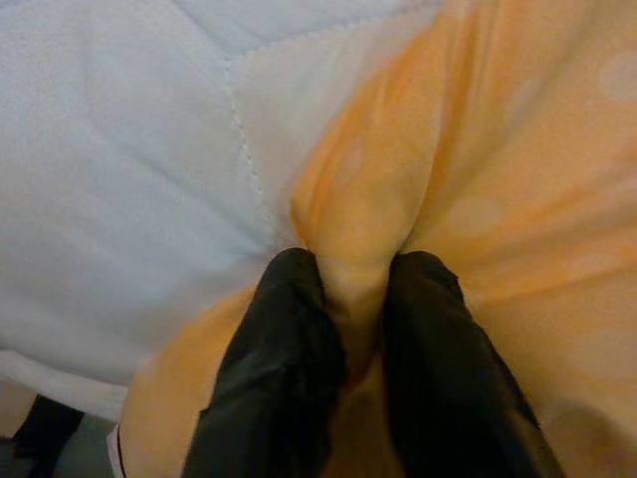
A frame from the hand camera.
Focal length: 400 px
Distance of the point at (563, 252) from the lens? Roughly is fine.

9 cm

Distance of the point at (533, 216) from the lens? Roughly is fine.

9 cm

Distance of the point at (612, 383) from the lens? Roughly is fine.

8 cm

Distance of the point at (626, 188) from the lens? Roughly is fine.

8 cm

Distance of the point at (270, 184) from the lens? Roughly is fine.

9 cm

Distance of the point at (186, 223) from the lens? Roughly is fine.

10 cm

